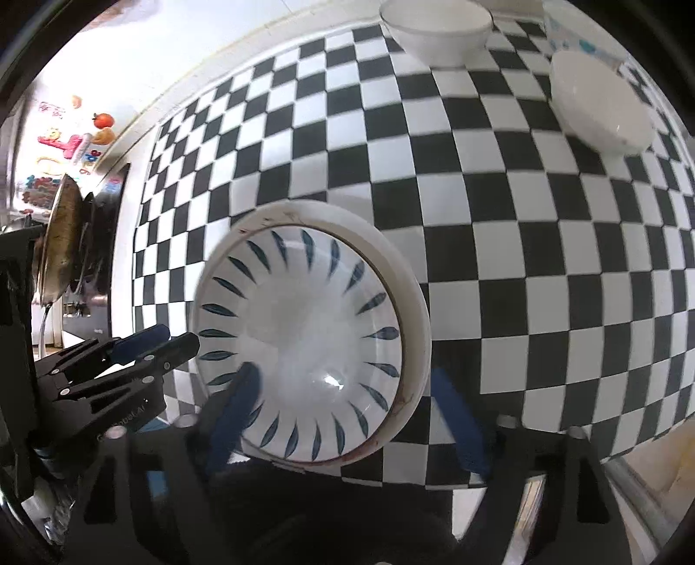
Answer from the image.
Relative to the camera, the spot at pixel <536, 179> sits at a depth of 16.4 centimeters.
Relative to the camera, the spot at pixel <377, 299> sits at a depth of 16.9 centimeters.
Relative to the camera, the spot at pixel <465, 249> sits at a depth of 18.6 centimeters.
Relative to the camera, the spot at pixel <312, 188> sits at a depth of 22.9 centimeters.
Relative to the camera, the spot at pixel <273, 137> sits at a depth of 24.8 centimeters.
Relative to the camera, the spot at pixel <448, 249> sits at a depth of 19.0 centimeters.
